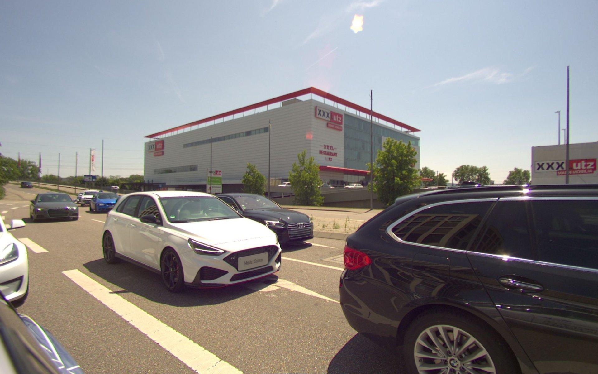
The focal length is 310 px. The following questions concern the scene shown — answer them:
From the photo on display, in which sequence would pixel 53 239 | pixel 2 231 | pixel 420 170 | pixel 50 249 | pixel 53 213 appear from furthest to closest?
pixel 420 170 > pixel 53 213 > pixel 53 239 > pixel 50 249 > pixel 2 231

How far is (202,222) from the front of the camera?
16.3ft

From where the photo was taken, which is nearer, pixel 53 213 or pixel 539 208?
pixel 539 208

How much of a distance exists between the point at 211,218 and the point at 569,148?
35.5 m

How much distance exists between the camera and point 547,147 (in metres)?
29.6

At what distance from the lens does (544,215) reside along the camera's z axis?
1886mm

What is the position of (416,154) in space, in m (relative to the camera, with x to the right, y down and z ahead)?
(12.86, -3.25, 32.81)

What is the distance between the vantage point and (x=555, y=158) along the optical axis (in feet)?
95.2

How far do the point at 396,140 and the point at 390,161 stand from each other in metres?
2.29

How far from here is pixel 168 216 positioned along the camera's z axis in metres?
5.02

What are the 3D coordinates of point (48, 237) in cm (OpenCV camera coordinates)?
(-798, 162, 1009)

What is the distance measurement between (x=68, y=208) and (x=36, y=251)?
9.48 metres

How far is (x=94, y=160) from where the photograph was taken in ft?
244

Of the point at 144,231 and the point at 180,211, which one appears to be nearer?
the point at 144,231

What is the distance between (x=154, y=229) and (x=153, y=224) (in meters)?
0.20

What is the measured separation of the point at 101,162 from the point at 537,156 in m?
68.9

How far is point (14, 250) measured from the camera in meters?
3.92

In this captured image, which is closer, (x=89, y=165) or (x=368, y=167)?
(x=368, y=167)

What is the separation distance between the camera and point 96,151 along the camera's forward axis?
74.5m

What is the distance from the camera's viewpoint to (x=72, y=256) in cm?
703

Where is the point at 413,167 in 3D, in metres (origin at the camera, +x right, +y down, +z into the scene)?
(12.58, -1.86, 32.79)

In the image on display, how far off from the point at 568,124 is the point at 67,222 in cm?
3436

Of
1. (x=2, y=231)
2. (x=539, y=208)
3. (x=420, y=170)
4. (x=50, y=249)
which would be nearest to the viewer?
(x=539, y=208)
